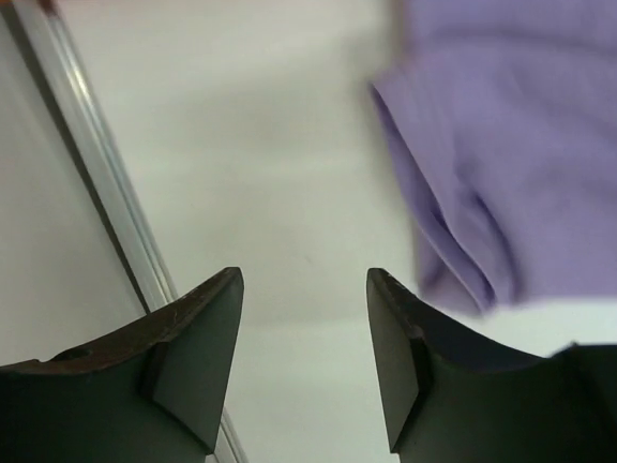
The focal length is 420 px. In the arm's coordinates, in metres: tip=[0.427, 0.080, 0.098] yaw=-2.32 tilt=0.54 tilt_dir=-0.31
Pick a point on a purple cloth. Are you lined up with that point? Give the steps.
Purple cloth: at (522, 104)
Spot straight below the gripper: (346, 201)
Gap right in the picture ≈ 0.079 m
Gap up in the picture ≈ 0.053 m
Picture right, in the arm's axes = (cos(yaw), sin(yaw)) = (cos(-2.32), sin(-2.32)) = (-0.681, -0.732)
Picture up, in the arm's axes = (-sin(yaw), cos(yaw)) = (0.732, -0.681)
Move = gap right × picture right + gap up × picture up = 0.079 × (-0.681, -0.732) + 0.053 × (0.732, -0.681) = (-0.015, -0.094) m
Goal = tip + move = (0.427, 0.080) + (-0.015, -0.094) = (0.412, -0.014) m
Distance to move = √((-0.015)² + (-0.094)²) = 0.095 m
Lined up (within 0.02 m)? 0.095 ≥ 0.02, so no
